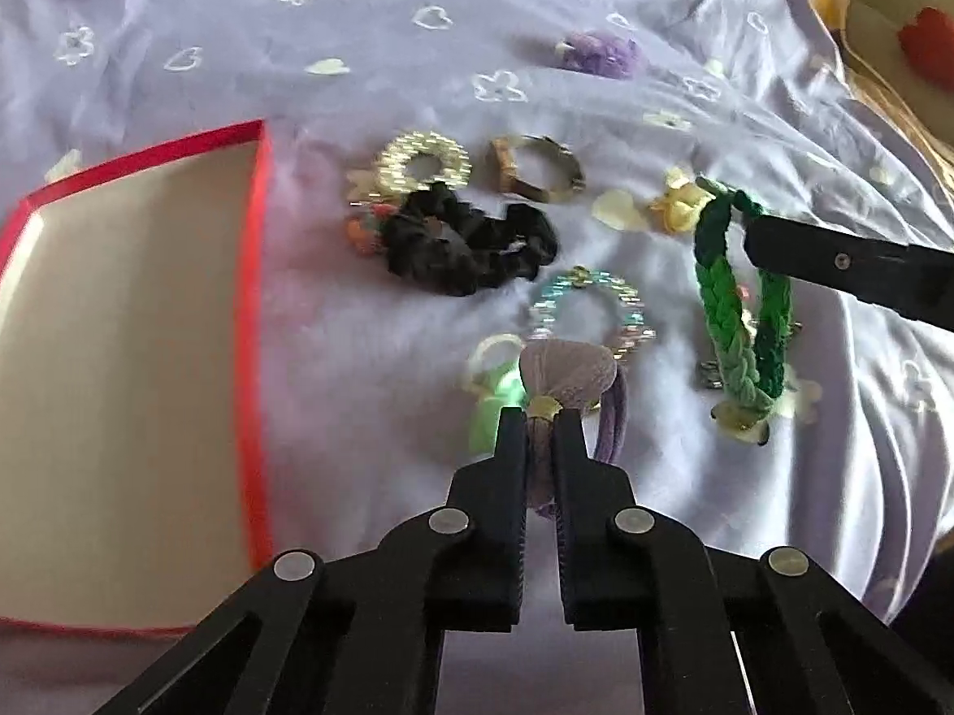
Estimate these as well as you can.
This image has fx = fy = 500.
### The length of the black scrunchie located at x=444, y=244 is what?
80 mm

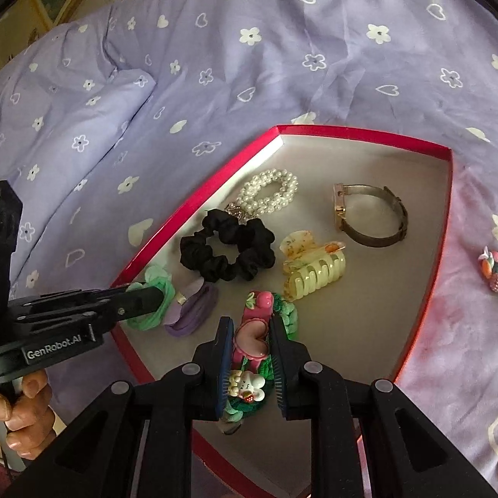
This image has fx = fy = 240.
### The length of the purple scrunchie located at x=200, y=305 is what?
48 mm

